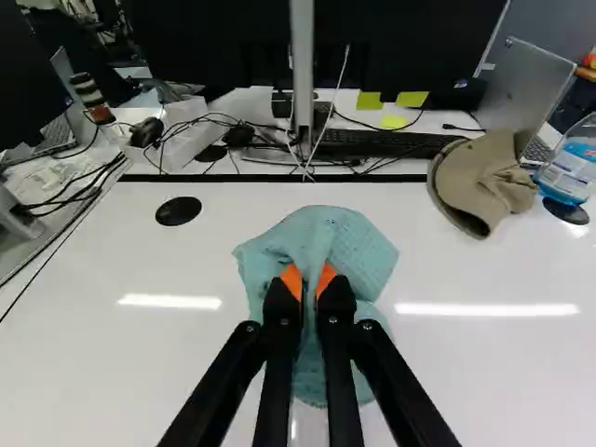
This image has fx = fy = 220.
Q: Find out if the point at (181, 380) is farther than 60 cm from the camera
True or false?
A: false
Q: Report the depth value at the point at (143, 375). Tell me briefly.
A: Roughly 26.2 cm.
Q: What's the distance from my viewpoint to the point at (234, 23)? Tell me briefly.
A: It's 42.5 cm away.
Q: Which of the point at (88, 164) and the point at (106, 33) is the camera farther from? Tell me briefly.
A: The point at (106, 33) is the farther one.
Q: Which would the camera see as farther away: the point at (150, 237) or the point at (54, 175)? Tell me briefly.
A: The point at (54, 175), by depth.
